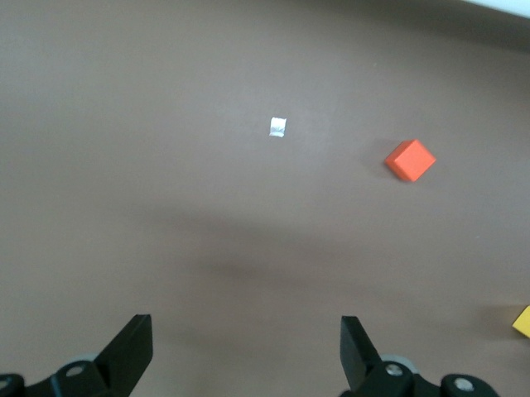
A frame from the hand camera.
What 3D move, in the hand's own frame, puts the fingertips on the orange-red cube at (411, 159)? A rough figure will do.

0.24 meters to the right / 0.10 meters up / 0.36 meters forward.

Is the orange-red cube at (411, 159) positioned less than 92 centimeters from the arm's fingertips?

Yes.

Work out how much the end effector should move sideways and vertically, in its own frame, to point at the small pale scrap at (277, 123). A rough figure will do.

0.03 meters to the right / 0.16 meters up.

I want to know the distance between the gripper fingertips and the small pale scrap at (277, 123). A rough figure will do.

0.44 meters.

